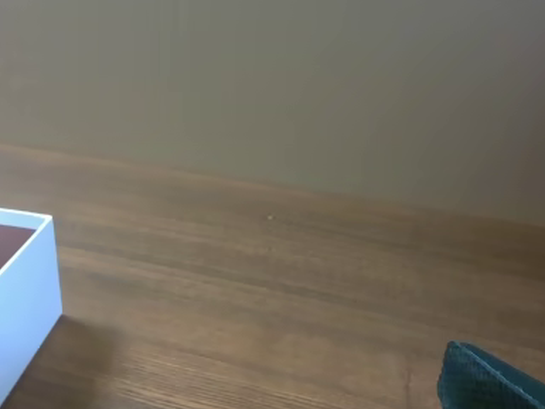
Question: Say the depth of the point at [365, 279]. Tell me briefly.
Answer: The distance from the camera to the point at [365, 279] is 46.6 cm.

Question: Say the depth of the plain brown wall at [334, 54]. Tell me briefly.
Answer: The distance from the camera to the plain brown wall at [334, 54] is 55.5 cm.

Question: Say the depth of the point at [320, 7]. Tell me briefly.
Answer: The distance from the camera to the point at [320, 7] is 53.5 cm.

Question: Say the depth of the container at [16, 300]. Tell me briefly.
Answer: The distance from the camera to the container at [16, 300] is 27.9 cm.

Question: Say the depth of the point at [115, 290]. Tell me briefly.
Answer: The distance from the camera to the point at [115, 290] is 39.3 cm.

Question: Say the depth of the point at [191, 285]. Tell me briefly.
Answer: The distance from the camera to the point at [191, 285] is 41.8 cm.

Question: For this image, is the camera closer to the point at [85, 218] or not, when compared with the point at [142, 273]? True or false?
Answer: false

